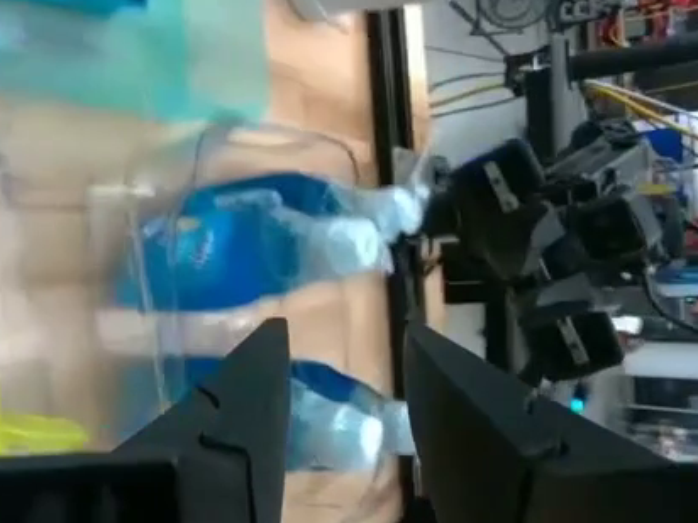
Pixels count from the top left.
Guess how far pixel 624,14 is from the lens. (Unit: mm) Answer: 3718 mm
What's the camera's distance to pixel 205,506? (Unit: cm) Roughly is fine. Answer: 4 cm
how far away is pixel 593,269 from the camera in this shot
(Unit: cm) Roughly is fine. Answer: 44 cm
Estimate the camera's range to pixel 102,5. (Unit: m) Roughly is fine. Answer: 0.32 m
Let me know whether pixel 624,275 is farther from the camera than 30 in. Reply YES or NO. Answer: NO
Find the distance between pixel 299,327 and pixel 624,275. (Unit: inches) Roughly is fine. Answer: 11 in
